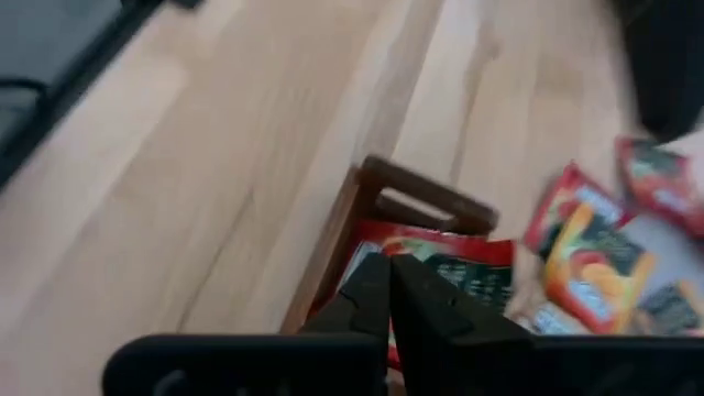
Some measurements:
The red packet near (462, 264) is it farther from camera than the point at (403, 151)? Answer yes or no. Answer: no
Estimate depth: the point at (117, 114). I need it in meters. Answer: about 0.196 m
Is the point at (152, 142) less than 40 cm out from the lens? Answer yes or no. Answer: yes
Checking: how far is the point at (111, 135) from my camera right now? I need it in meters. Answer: about 0.192 m
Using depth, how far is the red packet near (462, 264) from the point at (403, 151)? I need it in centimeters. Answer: about 11.5 cm
